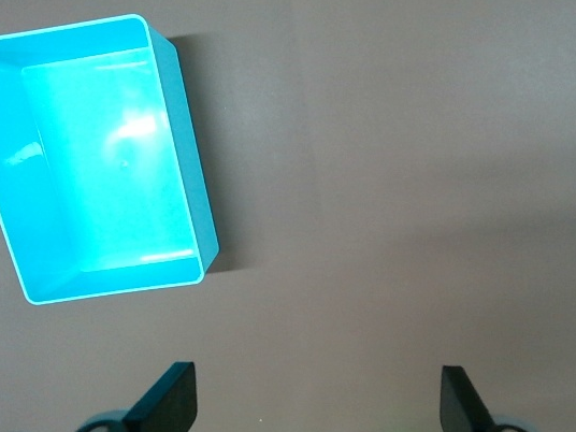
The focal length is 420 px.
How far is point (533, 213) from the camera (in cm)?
60.6
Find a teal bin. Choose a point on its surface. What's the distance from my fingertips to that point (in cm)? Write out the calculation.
Where the fingertips would meet: at (318, 389), depth ≈ 16.4 cm
Teal bin: at (192, 185), depth ≈ 55.7 cm
Forward = object depth - fingertip depth = 55.7 - 16.4 = 39.3 cm
Right of the fingertips ≈ -19.3 cm
Down from the fingertips ≈ -12.5 cm
Distance = √(forward² + right² + down²) = √(39.3² + (-19.3)² + (-12.5)²) = 45.5 cm
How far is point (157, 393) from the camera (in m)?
0.124
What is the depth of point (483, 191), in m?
0.600
